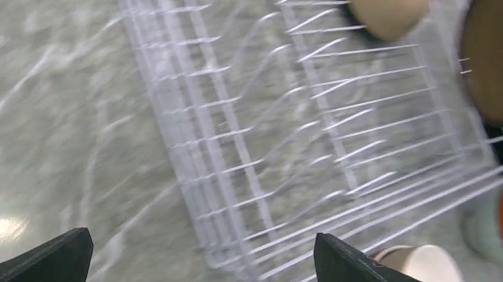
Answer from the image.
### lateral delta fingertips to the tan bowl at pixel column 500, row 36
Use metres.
0.223 m to the right to line up with the tan bowl at pixel column 500, row 36.

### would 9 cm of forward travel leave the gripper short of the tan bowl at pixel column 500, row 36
Yes

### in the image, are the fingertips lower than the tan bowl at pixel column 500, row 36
Yes.

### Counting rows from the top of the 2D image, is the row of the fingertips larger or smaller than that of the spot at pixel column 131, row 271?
The row number is smaller for the fingertips.

